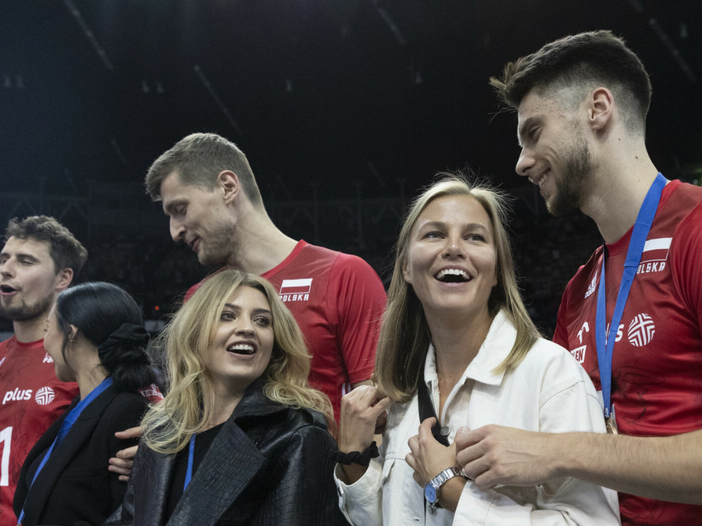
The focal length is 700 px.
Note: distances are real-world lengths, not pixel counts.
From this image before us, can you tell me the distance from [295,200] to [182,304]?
57.2ft

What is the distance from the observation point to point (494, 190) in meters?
2.04

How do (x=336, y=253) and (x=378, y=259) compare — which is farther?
(x=378, y=259)

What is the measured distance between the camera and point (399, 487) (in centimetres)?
170

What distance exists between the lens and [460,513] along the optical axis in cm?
144

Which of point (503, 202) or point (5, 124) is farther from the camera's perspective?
point (5, 124)

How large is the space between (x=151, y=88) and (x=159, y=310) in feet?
17.6

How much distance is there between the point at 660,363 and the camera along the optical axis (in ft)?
5.26

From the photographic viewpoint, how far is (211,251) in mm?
2864

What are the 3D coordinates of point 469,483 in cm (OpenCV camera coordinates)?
(25, 46, 147)

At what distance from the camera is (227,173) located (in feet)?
9.75

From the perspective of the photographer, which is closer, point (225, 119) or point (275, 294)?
point (275, 294)

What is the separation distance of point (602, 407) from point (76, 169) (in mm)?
18937

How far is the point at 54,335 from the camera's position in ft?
9.60

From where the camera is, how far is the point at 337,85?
1465 centimetres

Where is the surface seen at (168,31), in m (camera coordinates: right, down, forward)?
(-3.40, -4.31, 12.90)

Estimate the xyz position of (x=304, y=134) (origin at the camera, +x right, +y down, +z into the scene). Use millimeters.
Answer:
(-1135, -3105, 16821)

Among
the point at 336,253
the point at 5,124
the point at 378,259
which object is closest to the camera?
the point at 336,253

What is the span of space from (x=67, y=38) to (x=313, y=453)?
516 inches

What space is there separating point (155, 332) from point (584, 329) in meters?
14.7

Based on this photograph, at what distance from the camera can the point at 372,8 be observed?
12341 millimetres

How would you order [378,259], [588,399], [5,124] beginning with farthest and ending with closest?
[378,259], [5,124], [588,399]

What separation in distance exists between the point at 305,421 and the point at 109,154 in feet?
57.2
